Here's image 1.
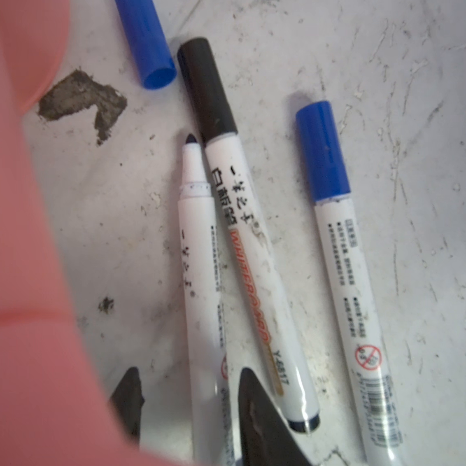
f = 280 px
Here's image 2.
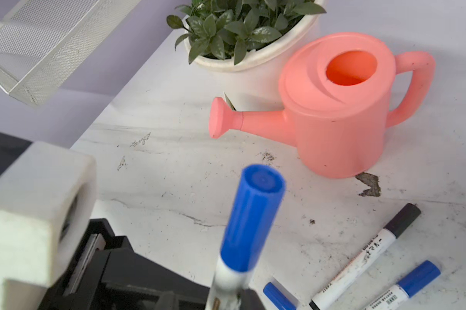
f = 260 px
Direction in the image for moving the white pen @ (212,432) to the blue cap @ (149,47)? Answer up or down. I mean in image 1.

up

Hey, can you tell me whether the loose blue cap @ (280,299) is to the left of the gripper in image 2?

Nope.

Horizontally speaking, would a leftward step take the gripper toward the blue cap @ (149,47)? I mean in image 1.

Yep.

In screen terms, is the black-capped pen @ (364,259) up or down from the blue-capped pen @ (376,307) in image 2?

up

